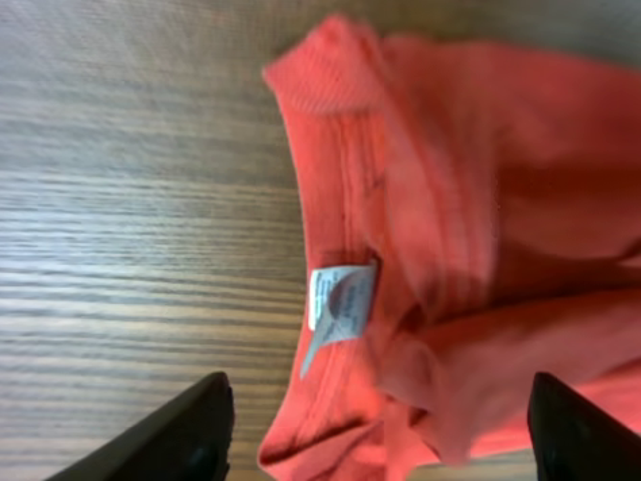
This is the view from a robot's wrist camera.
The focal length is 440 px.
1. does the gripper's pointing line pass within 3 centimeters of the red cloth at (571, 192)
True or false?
false
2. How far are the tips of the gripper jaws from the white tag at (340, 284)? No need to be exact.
7 centimeters
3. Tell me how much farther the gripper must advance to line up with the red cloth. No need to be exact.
8 centimeters
